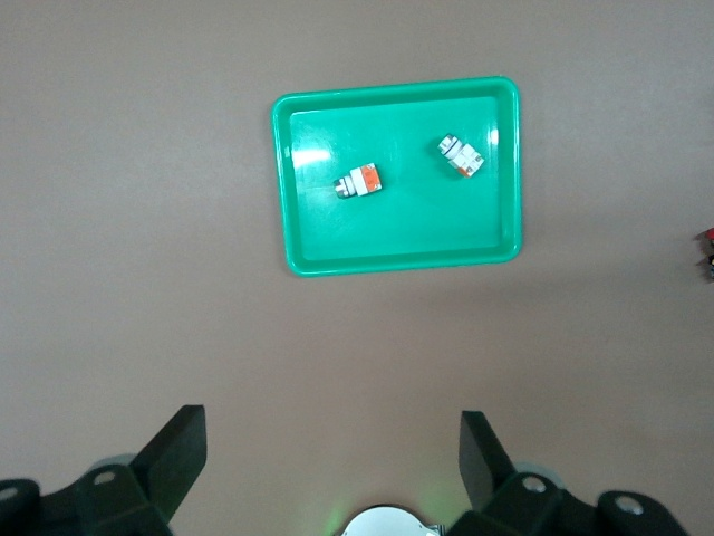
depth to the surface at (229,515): 28.6 in.
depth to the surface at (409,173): 24.4 in.
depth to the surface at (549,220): 24.8 in.
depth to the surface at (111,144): 24.1 in.
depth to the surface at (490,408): 27.0 in.
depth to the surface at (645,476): 27.8 in.
